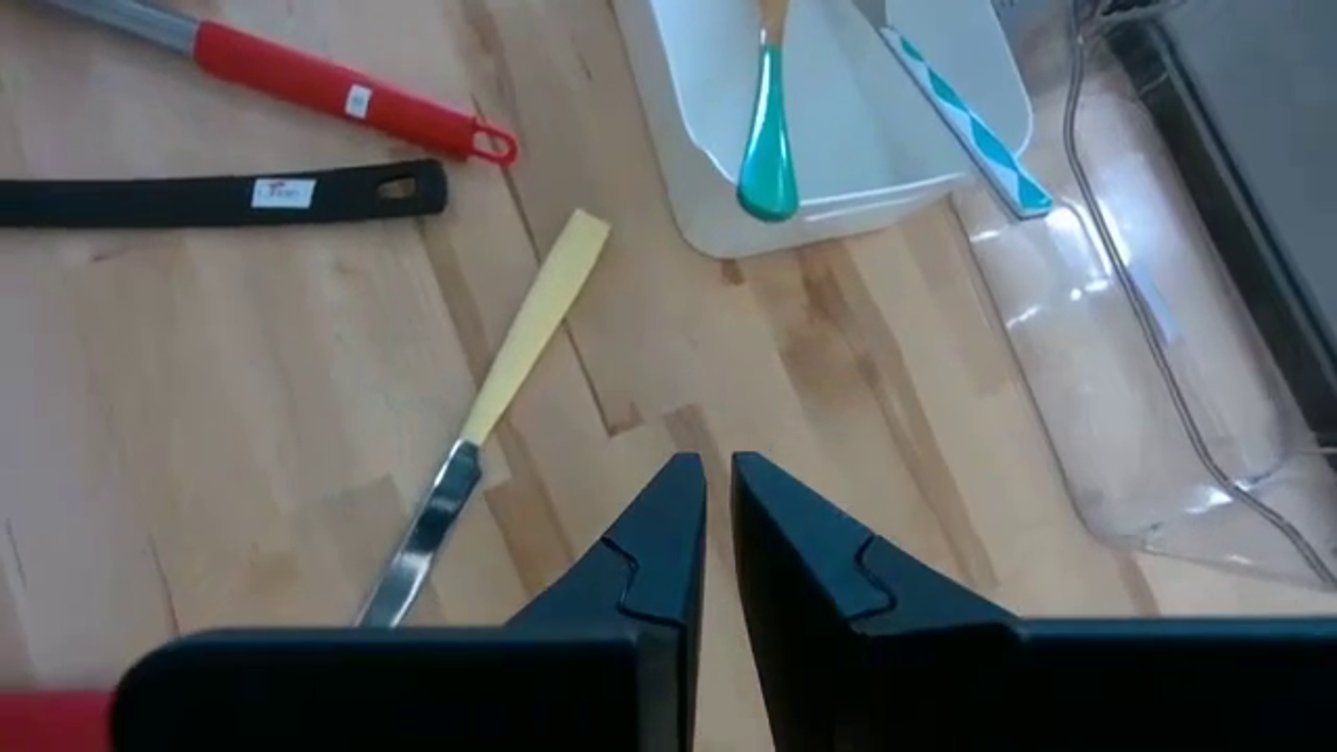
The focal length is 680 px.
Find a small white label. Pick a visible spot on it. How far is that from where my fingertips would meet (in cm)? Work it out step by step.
Where the fingertips would meet: at (731, 487), depth ≈ 10.9 cm
Small white label: at (280, 195), depth ≈ 27.7 cm
Forward = object depth − fingertip depth = 27.7 − 10.9 = 16.8 cm
Right of the fingertips ≈ -16.8 cm
Down from the fingertips ≈ -9.1 cm
Straight-line distance = √(forward² + right² + down²) = √(16.8² + (-16.8)² + (-9.1)²) = 25.4 cm
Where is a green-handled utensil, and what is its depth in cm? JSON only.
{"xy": [767, 186], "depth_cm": 23.3}
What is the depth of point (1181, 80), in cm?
37.5
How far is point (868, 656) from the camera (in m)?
0.06
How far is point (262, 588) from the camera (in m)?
0.26
